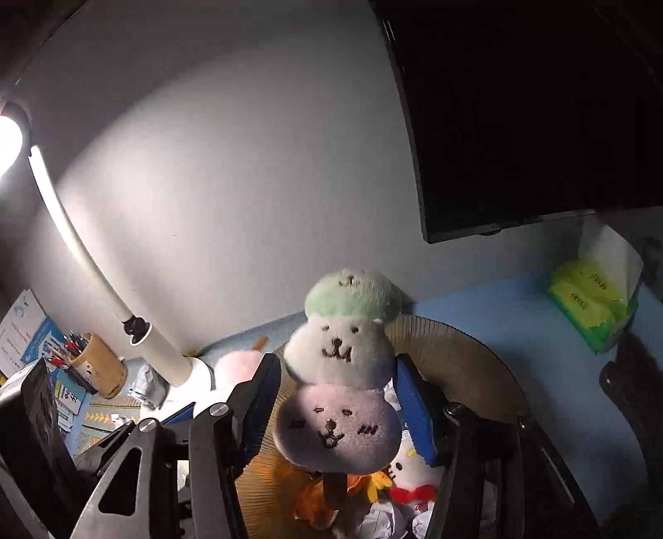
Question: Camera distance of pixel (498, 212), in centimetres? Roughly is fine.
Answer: approx. 17 centimetres

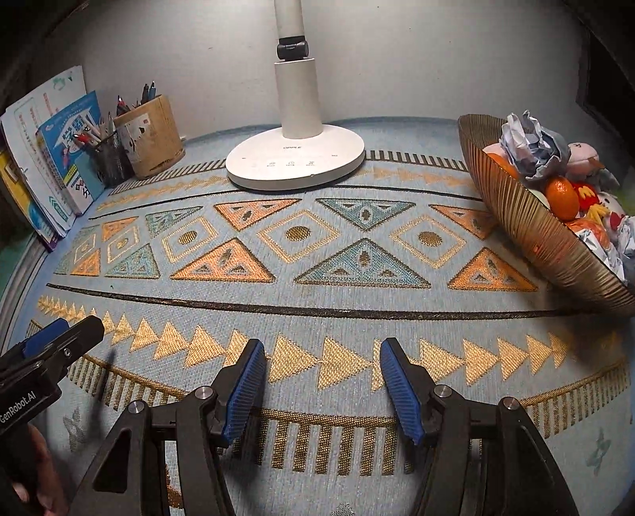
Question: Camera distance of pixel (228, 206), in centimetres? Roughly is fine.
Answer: approx. 21 centimetres

